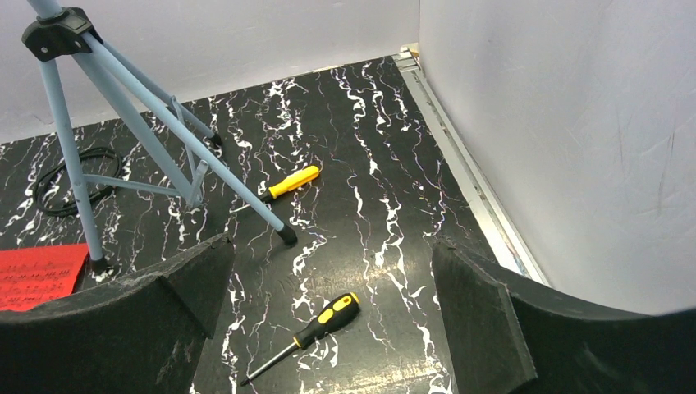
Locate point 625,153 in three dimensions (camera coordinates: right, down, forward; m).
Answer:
(0.224, -0.038, 0.284)

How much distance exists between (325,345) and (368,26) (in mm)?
616

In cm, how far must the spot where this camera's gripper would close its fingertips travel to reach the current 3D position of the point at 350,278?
31.2

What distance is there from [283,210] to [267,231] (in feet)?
0.133

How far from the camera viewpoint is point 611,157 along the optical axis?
300mm

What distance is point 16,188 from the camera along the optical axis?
637 mm

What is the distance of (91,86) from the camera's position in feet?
2.322

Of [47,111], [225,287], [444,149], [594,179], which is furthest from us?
[47,111]

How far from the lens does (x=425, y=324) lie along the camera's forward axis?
1.327 feet

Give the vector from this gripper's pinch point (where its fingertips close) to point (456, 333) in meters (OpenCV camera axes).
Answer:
(0.043, 0.026, -0.032)

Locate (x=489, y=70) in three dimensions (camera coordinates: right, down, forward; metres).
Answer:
(0.190, -0.176, 0.479)

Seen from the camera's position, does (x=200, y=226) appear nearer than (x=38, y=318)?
No

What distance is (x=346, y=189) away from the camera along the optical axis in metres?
0.541

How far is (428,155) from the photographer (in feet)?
1.840

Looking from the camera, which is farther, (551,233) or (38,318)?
(551,233)

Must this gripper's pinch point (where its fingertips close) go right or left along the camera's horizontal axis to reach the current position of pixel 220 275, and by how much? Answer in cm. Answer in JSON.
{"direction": "left", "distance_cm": 4.1}

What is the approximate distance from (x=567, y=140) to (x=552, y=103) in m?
0.042

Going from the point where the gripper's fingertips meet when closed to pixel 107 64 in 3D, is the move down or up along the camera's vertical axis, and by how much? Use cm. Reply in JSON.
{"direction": "up", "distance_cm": 14.6}

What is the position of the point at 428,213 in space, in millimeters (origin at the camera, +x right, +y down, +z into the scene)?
(110, 18, 495)

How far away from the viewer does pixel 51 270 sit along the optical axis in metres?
0.512

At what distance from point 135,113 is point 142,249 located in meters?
0.218

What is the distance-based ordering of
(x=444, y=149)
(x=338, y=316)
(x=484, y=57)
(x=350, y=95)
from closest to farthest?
(x=338, y=316), (x=484, y=57), (x=444, y=149), (x=350, y=95)

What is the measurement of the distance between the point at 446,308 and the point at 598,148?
275mm

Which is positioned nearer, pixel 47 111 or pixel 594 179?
pixel 594 179

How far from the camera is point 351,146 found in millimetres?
595

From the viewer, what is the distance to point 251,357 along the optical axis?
0.406 meters

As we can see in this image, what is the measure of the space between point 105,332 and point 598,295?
422 millimetres
